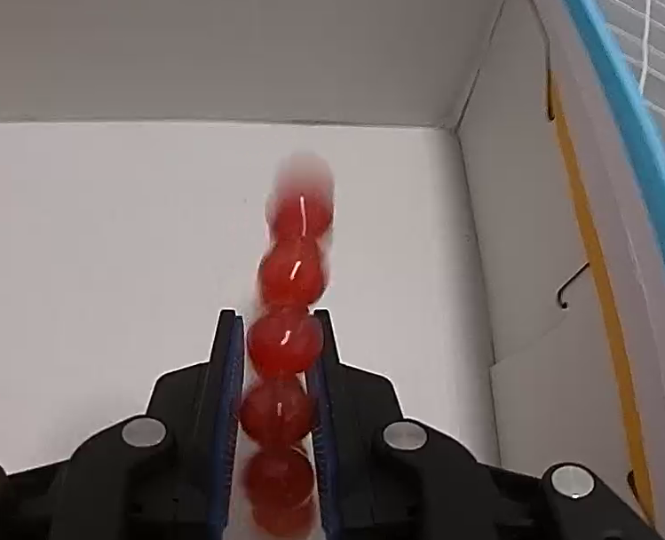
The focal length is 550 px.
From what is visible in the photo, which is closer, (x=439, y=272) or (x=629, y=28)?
(x=439, y=272)

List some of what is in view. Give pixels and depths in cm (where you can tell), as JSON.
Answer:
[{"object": "blurred red bead bracelet", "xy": [287, 345]}, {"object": "open white box", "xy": [140, 35], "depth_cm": 19.1}]

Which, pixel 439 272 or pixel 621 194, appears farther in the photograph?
pixel 439 272

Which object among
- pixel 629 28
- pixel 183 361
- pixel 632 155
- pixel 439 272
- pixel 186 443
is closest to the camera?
pixel 186 443

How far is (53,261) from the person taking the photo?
204 mm

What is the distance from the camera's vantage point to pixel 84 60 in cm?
19.9

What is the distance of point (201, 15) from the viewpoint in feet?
0.604

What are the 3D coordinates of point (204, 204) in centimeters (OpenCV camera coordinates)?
(-5.3, -2.7, 22.2)

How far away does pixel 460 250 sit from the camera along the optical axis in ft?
0.737

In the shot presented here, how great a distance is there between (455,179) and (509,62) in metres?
0.068

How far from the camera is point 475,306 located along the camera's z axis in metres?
0.214

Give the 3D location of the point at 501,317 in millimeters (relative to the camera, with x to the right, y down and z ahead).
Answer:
(63, 19, 199)

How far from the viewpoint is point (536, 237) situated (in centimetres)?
16.9

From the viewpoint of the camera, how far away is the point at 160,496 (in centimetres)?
6.8

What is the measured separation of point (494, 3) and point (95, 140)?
7.19 inches

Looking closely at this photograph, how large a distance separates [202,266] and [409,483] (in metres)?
0.154

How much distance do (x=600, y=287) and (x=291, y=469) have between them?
0.288 feet

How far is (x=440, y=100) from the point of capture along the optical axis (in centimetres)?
23.2
